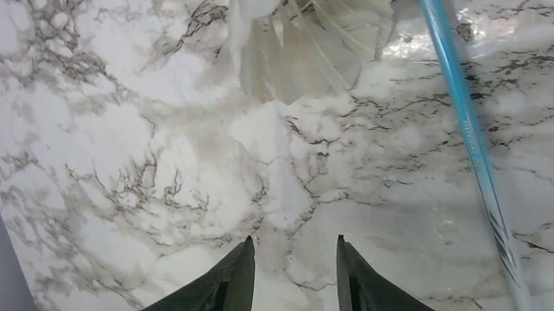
Question: How far forward along the gripper's axis does the white feather shuttlecock @ (308,23) sit relative to the gripper's fingertips in m? Number only.
Answer: 0.10

